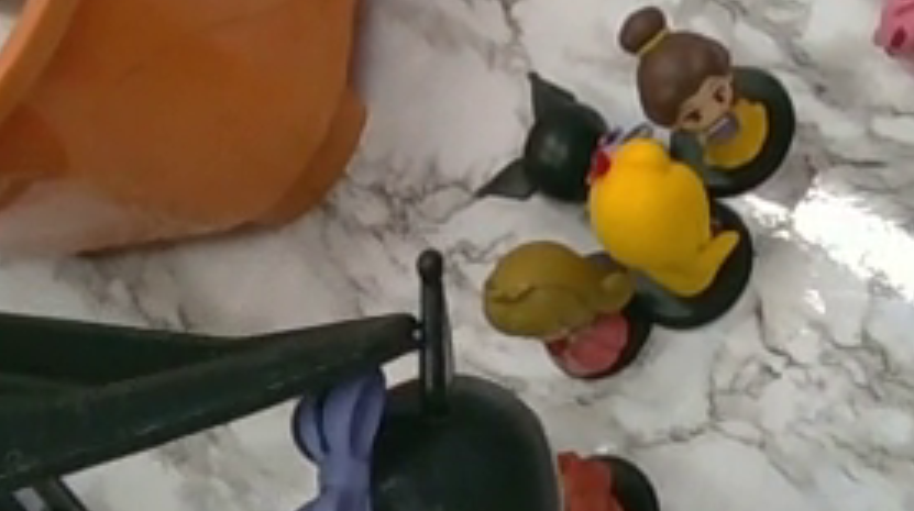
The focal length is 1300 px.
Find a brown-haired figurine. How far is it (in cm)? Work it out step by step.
Location: (730, 120)
Endpoints: (631, 14), (774, 169)
Size in pixels = √((774 - 631)² + (169 - 14)²) = 211 px
Physical size ≈ 7.2 cm
Depth = focal length × physical size / size in pixels = 1300 × 7.2 / 211 = 44.4 cm
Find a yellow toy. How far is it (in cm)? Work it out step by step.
Location: (658, 219)
Endpoints: (620, 263), (711, 198)
Size in pixels = √((711 - 620)² + (263 - 198)²) = 112 px
Physical size ≈ 3.5 cm
Depth = focal length × physical size / size in pixels = 1300 × 3.5 / 112 = 40.6 cm
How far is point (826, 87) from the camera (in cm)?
43.6
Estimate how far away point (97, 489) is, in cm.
60.1
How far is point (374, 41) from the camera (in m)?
0.554
